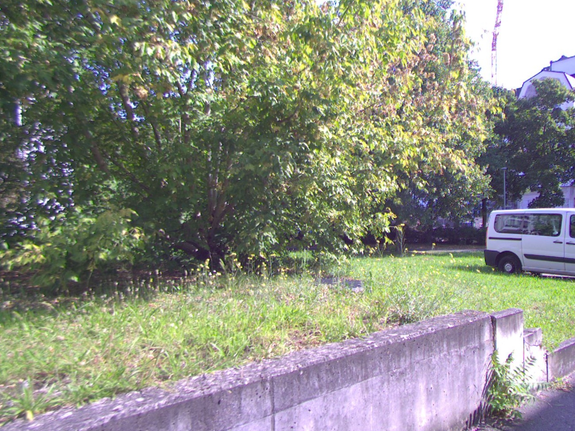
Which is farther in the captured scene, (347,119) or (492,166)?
(492,166)

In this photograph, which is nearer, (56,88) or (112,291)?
(56,88)

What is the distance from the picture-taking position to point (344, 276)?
558 cm

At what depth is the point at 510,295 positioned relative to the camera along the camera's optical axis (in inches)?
266

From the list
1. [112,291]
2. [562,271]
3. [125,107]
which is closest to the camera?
[112,291]

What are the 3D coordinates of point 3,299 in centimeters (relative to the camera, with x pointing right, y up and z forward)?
(-256, -74, 420)

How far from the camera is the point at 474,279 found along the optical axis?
8.20 metres

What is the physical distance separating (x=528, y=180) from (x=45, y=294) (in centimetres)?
2632

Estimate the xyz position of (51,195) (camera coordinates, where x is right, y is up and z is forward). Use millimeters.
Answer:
(-2360, 189, 4644)

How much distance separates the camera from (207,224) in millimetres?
6609

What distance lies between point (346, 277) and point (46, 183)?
3.40 metres

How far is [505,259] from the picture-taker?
1200 cm

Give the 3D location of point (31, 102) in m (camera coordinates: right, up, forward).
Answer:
(-2.19, 0.94, 4.01)

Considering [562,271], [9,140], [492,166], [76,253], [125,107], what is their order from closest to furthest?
[76,253] < [9,140] < [125,107] < [562,271] < [492,166]

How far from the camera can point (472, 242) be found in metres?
27.4

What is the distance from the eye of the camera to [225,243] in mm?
30560

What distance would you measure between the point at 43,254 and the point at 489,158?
25.9 metres

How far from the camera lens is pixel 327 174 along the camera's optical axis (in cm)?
570

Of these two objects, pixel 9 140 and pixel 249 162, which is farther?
pixel 9 140

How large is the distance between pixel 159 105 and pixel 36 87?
1253 mm

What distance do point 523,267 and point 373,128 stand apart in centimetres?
927

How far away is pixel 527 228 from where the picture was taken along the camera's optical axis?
1155 centimetres

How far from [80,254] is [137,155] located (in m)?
2.55
